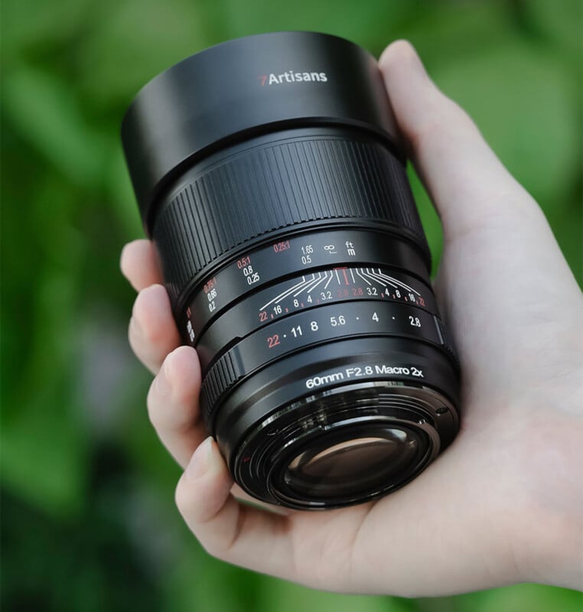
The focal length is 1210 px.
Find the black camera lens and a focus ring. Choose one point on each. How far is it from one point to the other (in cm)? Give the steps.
Black camera lens: pixel (294, 265), depth ≈ 27.8 cm
Focus ring: pixel (278, 198), depth ≈ 28.5 cm
Offset in the image plane ≈ 1.6 cm
Depth offset = 28.5 − 27.8 = 0.7 cm
Distance = √(offset in the image plane² + depth offset²) = √(1.6² + 0.7²) = 1.7 cm
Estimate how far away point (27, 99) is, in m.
0.398
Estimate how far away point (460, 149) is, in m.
0.325
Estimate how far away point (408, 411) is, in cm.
27.9
